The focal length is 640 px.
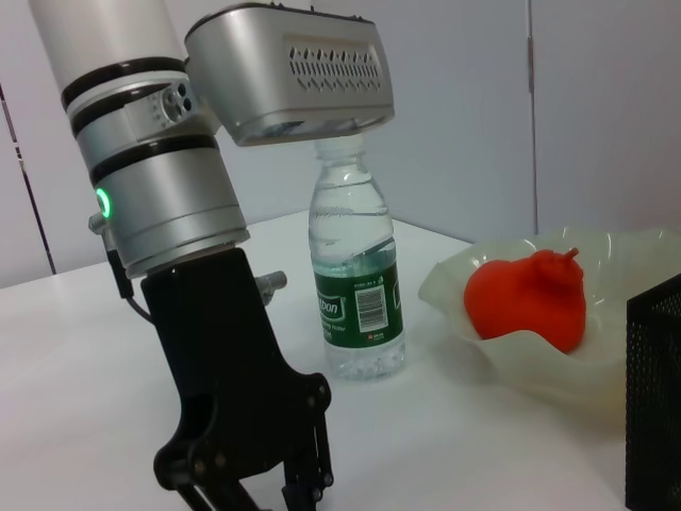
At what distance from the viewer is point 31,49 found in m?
0.741

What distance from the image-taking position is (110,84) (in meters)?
0.253

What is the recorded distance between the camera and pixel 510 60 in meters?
0.594

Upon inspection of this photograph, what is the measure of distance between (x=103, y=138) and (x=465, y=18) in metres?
0.466

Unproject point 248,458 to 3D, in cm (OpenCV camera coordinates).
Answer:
(-3.9, 7.9, 25.5)

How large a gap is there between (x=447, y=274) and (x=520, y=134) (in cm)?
18.6

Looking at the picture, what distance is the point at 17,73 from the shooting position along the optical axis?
74.2 centimetres

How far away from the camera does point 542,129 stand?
0.584 meters

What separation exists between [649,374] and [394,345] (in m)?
0.201

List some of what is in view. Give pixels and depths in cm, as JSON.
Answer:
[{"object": "bottle", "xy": [356, 310], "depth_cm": 44.1}]

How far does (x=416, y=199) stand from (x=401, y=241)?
0.063 metres

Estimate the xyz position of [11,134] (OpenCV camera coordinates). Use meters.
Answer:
(-0.392, -0.142, 0.759)

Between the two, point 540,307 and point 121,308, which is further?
point 121,308

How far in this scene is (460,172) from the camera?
0.703 m

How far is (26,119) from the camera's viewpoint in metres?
0.759

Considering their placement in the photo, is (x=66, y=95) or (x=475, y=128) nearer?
(x=66, y=95)

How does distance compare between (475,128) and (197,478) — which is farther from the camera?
(475,128)

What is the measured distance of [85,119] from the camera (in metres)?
0.258
